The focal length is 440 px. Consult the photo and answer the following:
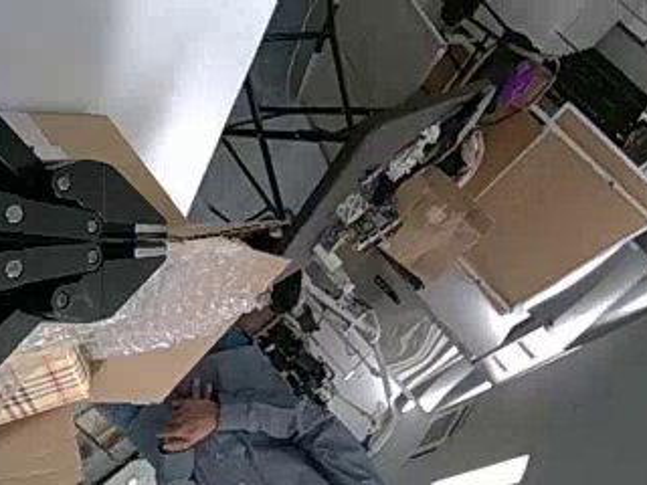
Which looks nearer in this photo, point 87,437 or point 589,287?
point 589,287

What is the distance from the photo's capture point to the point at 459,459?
420.6 centimetres

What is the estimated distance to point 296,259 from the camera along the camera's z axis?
146.3cm

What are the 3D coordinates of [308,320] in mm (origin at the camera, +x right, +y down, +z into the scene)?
(-185, 981, 5531)

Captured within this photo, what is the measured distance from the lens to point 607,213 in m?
2.676

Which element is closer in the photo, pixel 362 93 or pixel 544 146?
pixel 362 93

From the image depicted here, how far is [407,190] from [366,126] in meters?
0.664

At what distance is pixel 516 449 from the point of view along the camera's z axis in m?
3.597

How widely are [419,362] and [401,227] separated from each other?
11.510 ft

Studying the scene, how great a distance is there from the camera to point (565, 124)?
2633 millimetres

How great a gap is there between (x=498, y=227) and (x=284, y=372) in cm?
188.2

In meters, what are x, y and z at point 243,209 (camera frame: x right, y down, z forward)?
(-0.497, -0.209, 2.766)

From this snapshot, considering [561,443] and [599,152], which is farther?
[561,443]

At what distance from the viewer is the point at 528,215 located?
2977 mm

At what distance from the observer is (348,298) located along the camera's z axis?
3.583m

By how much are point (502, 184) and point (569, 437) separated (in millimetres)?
1969

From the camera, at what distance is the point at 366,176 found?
3.901 ft
